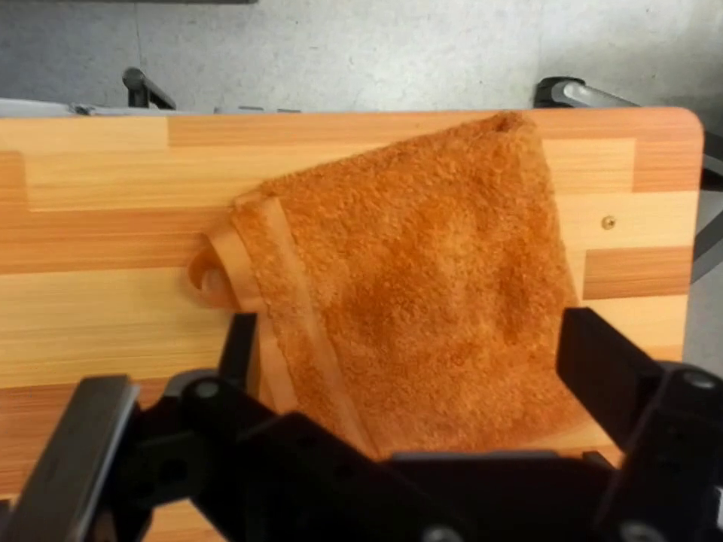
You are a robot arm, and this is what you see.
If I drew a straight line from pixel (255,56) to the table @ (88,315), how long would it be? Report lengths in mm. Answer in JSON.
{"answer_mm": 645}
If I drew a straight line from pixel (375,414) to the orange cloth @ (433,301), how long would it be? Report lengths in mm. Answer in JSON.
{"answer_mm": 66}
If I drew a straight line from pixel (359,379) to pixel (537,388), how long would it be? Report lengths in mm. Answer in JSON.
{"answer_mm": 102}
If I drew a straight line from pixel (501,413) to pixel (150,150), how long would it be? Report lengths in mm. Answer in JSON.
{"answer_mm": 231}
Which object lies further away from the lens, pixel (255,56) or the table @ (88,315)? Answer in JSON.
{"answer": "pixel (255,56)"}
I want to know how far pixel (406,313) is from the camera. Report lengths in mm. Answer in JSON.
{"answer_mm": 289}
